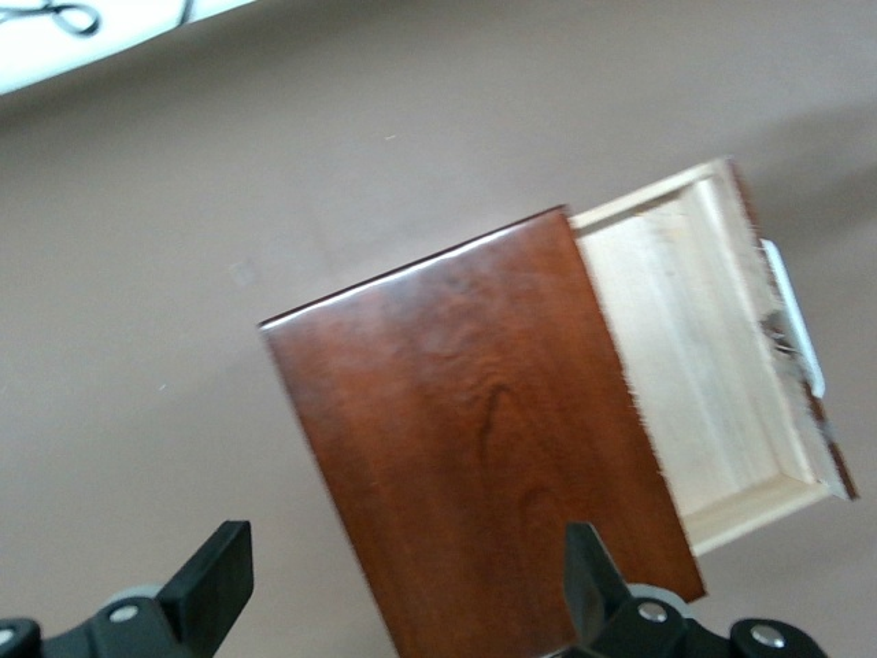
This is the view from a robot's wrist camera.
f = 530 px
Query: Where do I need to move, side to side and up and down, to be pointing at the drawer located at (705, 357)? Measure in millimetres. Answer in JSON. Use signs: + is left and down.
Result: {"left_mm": -266, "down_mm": -10}
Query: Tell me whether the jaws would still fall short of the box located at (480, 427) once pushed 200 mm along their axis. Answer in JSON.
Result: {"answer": true}
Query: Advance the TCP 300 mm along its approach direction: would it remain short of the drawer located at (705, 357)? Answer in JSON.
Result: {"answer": true}
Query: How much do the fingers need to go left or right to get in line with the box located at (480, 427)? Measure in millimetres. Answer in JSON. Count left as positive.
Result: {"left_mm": -39}
